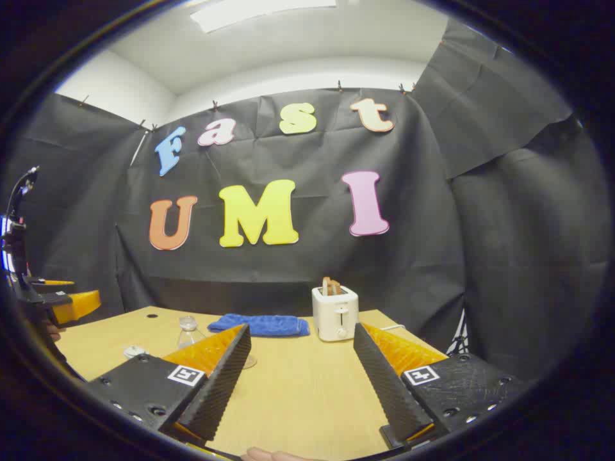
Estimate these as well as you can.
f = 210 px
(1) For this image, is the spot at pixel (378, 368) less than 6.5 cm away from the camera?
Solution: no
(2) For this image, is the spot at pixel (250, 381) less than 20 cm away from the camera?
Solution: no
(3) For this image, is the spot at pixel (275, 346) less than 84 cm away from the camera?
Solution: yes
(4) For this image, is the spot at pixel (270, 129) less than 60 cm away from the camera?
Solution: no
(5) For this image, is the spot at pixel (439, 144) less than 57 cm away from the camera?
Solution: no
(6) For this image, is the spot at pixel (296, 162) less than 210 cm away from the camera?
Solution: yes
